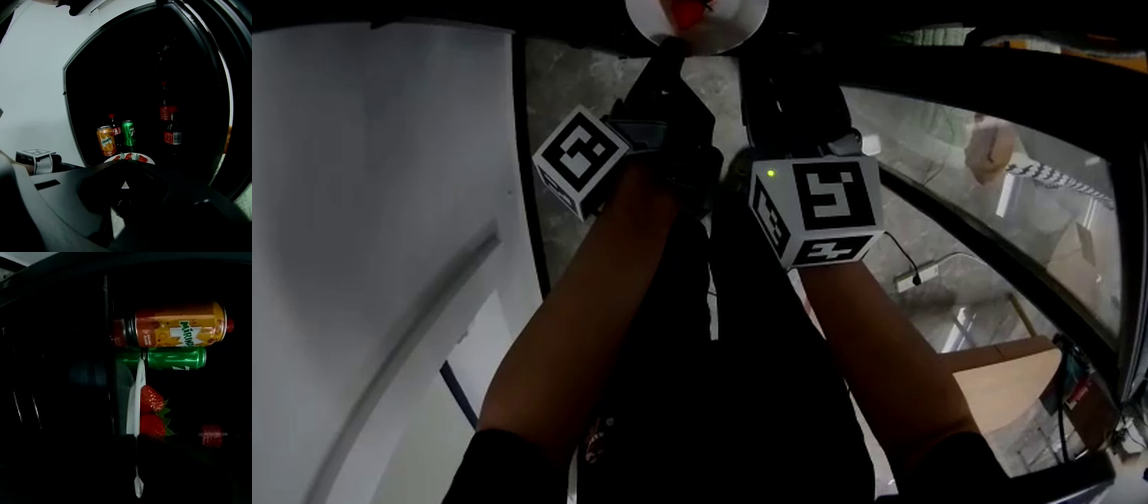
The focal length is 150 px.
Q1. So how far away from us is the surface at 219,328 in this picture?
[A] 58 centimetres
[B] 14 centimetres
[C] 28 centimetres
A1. B

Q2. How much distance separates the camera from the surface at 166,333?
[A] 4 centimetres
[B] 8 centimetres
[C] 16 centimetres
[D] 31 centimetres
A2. C

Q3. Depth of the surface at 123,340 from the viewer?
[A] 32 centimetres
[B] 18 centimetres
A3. B

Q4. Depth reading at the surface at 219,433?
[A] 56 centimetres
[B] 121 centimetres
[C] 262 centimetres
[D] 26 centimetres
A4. D

